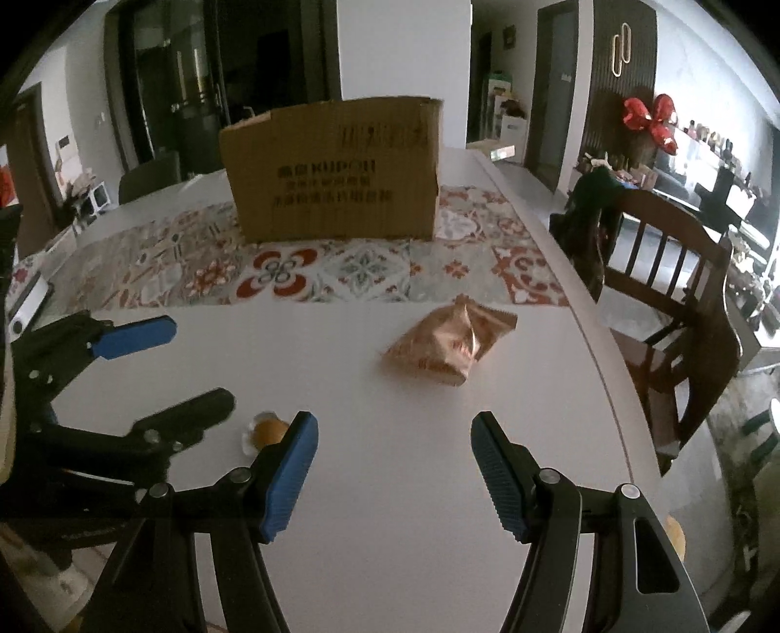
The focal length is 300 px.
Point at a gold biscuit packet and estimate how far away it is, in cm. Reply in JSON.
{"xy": [456, 335], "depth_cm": 18.7}
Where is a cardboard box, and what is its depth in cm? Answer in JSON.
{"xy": [326, 170], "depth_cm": 26.0}
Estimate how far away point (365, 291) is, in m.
0.27
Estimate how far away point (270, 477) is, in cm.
7.3
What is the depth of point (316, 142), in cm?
23.6
